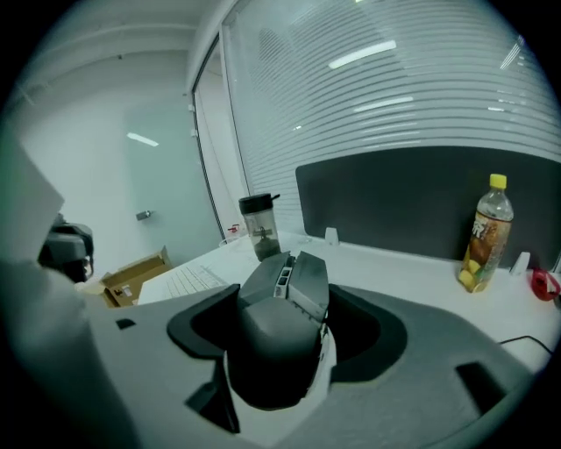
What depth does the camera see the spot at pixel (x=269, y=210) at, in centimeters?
about 35.0 cm
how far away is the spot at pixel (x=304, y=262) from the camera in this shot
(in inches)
about 4.8 in
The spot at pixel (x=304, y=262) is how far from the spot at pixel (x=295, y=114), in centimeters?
about 46.8 cm
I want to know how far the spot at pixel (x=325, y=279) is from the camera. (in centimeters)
about 10.3 cm
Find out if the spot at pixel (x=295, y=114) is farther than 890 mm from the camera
no
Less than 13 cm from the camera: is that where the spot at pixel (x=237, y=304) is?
yes
